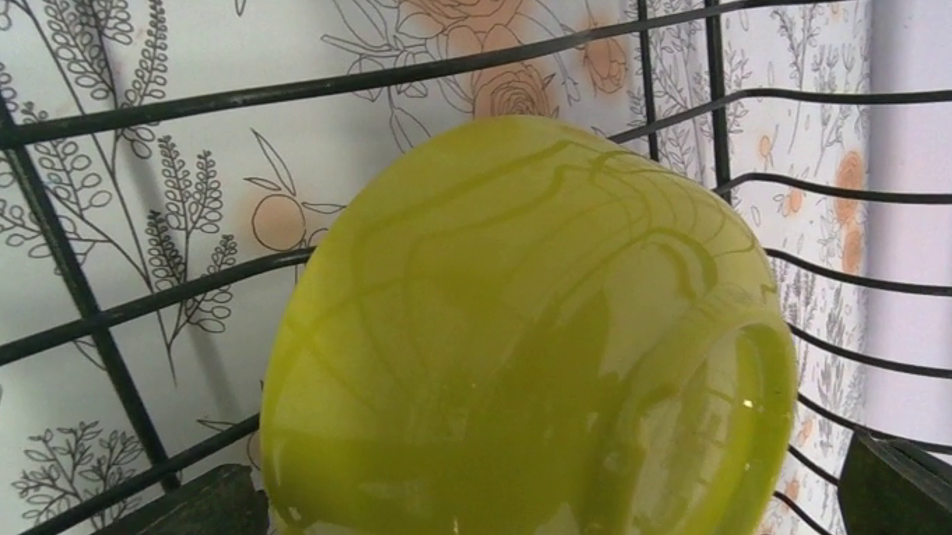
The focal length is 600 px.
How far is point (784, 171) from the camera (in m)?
0.27
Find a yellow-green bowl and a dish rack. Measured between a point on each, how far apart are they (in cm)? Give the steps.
Yellow-green bowl: pixel (524, 423), depth ≈ 7.9 cm
Dish rack: pixel (10, 134), depth ≈ 9.1 cm
Gap in the image plane ≈ 8.9 cm
Depth gap = 9.1 - 7.9 = 1.2 cm
Straight-line distance = sqrt(gap in the image plane^2 + depth gap^2) = sqrt(8.9^2 + 1.2^2) = 9.0 cm
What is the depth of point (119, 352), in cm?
10.5
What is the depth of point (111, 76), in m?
0.10
